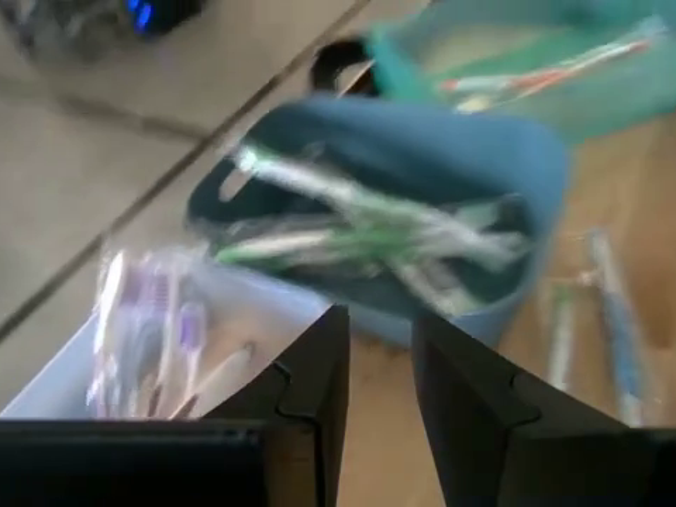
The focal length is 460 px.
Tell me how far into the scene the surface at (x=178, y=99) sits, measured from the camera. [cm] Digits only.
250.3
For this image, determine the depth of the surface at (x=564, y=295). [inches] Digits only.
10.9
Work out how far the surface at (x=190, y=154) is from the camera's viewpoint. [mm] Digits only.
2103
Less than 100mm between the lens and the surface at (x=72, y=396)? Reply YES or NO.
NO
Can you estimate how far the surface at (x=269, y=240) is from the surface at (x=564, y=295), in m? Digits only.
0.181
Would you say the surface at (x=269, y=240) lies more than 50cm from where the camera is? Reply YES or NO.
NO
